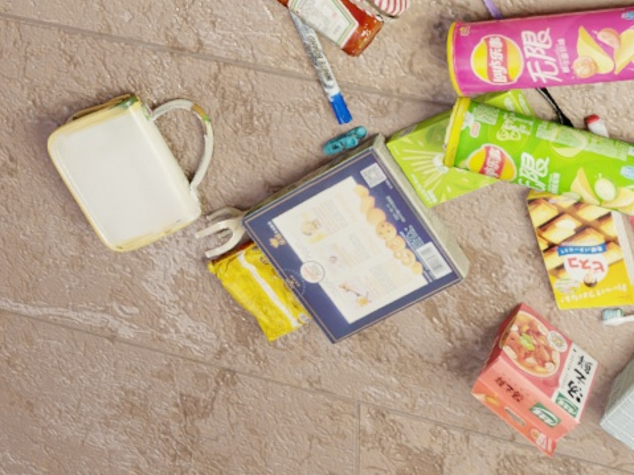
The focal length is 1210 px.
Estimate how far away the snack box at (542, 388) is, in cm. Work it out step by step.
Edges: (493, 343), (581, 415)
Physical size across the view: about 12.2 cm
Size in the image = sqrt((581 - 493)^2 + (415 - 343)^2) = 114 px
Depth = focal length * physical size / size in the image = 1210 * 12.2 / 114 = 129.5 cm
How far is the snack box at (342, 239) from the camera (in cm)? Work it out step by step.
Edges: (292, 292), (433, 210)
Physical size across the view: about 17.7 cm
Size in the image = sqrt((433 - 292)^2 + (292 - 210)^2) = 163 px
Depth = focal length * physical size / size in the image = 1210 * 17.7 / 163 = 131.4 cm
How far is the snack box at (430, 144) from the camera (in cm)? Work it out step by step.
Edges: (403, 170), (534, 114)
Physical size across the view: about 14.6 cm
Size in the image = sqrt((534 - 403)^2 + (170 - 114)^2) = 142 px
Depth = focal length * physical size / size in the image = 1210 * 14.6 / 142 = 124.4 cm
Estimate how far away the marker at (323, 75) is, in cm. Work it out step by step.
Edges: (295, 12), (345, 124)
Physical size across the view: about 12.7 cm
Size in the image = sqrt((345 - 295)^2 + (124 - 12)^2) = 123 px
Depth = focal length * physical size / size in the image = 1210 * 12.7 / 123 = 124.9 cm
